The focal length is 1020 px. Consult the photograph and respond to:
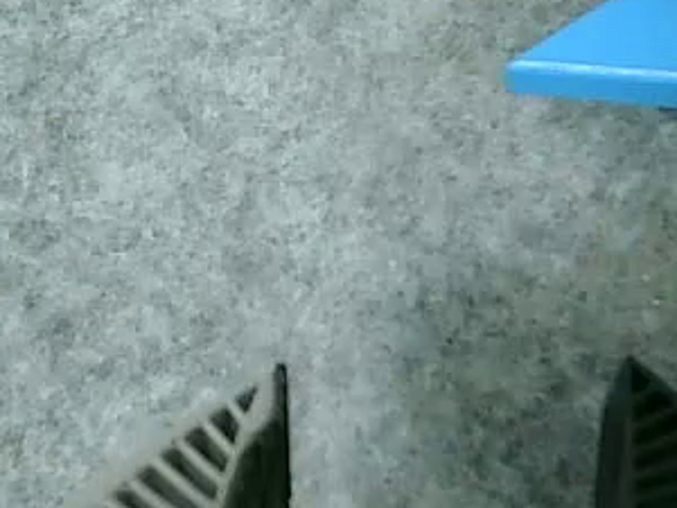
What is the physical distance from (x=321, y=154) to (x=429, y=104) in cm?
1.9

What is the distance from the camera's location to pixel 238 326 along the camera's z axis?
16.0 cm

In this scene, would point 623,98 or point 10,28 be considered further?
point 10,28

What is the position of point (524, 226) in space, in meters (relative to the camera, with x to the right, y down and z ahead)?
(0.027, -0.004, 0.148)

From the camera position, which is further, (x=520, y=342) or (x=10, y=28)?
(x=10, y=28)

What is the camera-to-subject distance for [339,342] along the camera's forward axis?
15.4 cm

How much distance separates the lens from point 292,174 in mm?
163

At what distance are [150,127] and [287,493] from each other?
7.6 cm

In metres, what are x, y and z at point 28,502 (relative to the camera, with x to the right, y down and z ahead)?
(-0.049, 0.039, 0.165)

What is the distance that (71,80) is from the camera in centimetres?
18.1

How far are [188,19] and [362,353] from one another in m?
0.067

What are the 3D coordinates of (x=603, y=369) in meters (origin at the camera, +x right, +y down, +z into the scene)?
(0.036, 0.016, 0.140)

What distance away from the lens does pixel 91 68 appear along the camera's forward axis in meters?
0.180

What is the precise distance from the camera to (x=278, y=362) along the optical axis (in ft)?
0.504

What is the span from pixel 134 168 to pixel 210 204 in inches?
0.64

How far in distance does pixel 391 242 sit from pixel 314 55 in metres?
0.035

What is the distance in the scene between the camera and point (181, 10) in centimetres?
17.7

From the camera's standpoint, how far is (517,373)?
14.4 centimetres

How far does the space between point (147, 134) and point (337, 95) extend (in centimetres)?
3.4

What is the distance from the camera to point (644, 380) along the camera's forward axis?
0.123 meters
